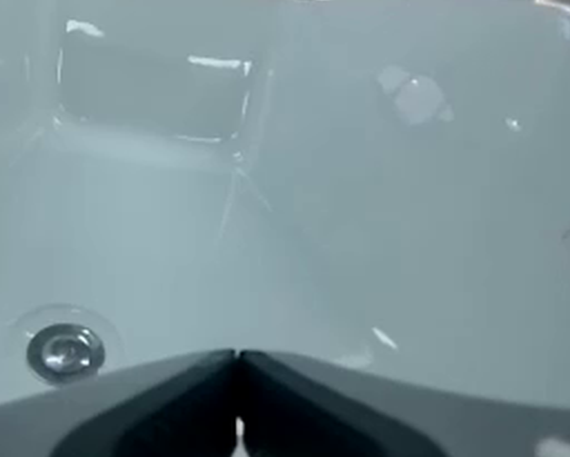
From the drain seen at (65, 348), how far is the point at (359, 92)? [m] Round it. Format: JSON
=> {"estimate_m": 0.54}
Now find how far the point at (92, 172) is from the point at (428, 306). [m] Round it. Format: JSON
=> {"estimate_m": 0.55}
Length of the straight line joining the point at (274, 342) and the point at (103, 7)? [m] Round it. Format: JSON
=> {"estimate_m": 0.75}
